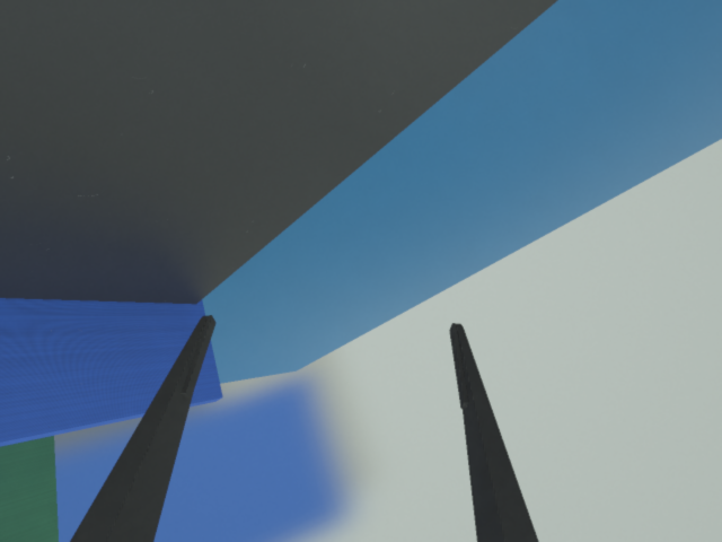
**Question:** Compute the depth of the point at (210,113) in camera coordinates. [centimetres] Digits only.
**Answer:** 29.9

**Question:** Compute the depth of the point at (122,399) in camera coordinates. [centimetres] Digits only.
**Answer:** 45.4

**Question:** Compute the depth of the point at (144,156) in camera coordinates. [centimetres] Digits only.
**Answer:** 31.3

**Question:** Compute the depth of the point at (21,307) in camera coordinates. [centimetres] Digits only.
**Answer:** 42.3

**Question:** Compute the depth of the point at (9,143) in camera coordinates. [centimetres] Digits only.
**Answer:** 26.3

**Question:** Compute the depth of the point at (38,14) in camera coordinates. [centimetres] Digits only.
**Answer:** 20.5

